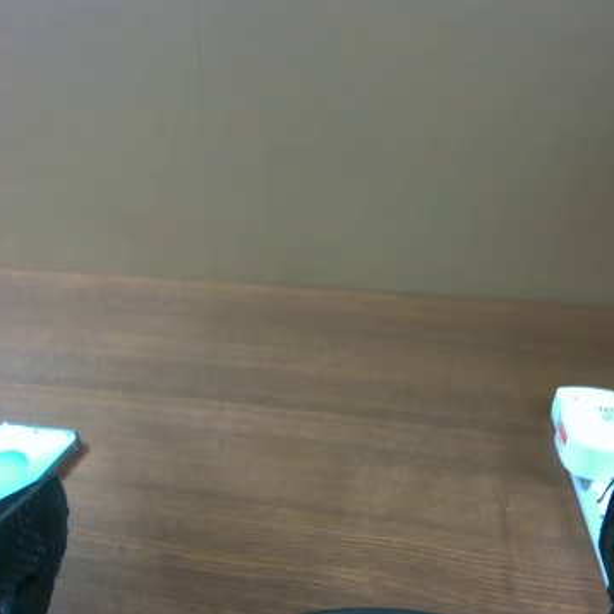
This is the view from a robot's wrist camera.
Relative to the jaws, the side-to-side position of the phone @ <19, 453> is 21 centimeters left.
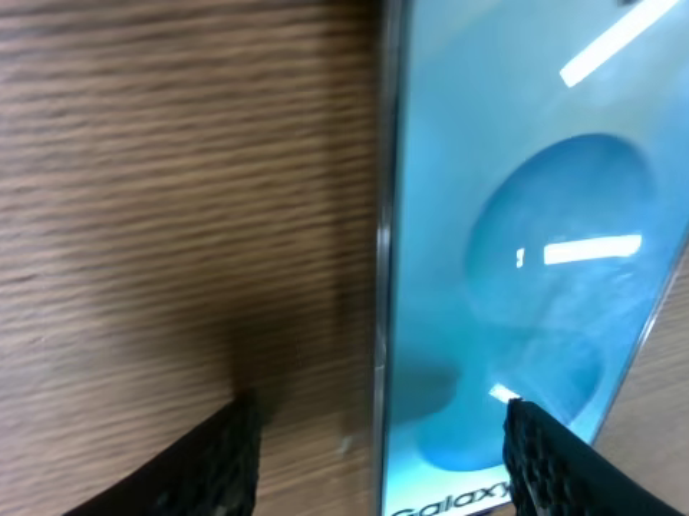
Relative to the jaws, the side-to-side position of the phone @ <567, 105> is 3 centimeters right.
